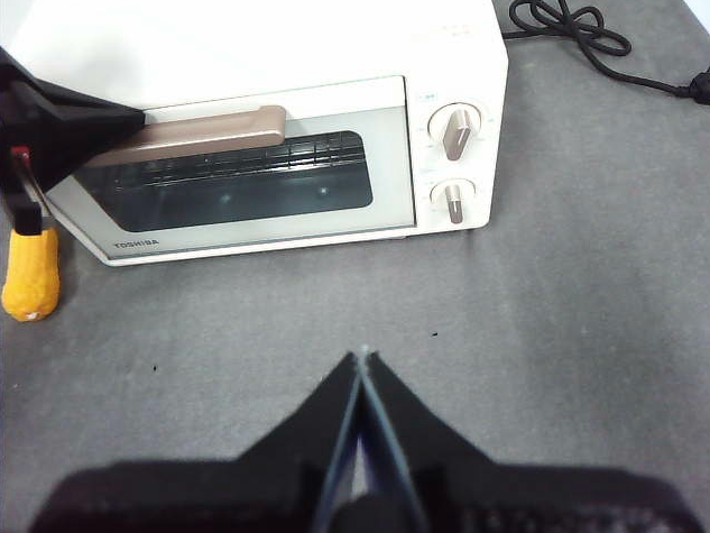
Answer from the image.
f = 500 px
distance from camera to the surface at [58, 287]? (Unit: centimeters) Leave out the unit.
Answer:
49.8
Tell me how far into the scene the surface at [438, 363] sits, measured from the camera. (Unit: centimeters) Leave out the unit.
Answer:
41.7
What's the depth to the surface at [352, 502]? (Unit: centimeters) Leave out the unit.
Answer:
9.7
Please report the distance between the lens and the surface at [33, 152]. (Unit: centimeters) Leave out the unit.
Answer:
29.8
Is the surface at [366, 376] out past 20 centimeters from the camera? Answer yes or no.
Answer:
No.
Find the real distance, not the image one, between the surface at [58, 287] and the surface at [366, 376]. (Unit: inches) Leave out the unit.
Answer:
18.9
